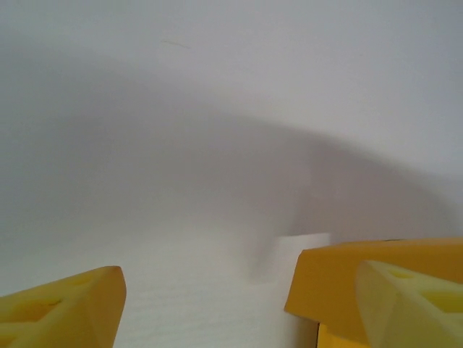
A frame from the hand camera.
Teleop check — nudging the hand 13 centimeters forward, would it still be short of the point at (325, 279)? no
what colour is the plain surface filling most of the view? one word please white
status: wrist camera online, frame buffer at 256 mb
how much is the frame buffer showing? the frame buffer is at 256 mb.
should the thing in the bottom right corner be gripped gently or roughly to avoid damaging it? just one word gently
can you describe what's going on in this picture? a mostly bare white surface fills the view, with a soft grey shadow across it. two yellow gripper fingers poke in at the bottom corners, and an orange, flat-sided object sits partly out of frame at the bottom right, behind the right finger.
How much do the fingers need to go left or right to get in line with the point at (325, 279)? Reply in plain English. 5.5 centimeters to the right, approximately.
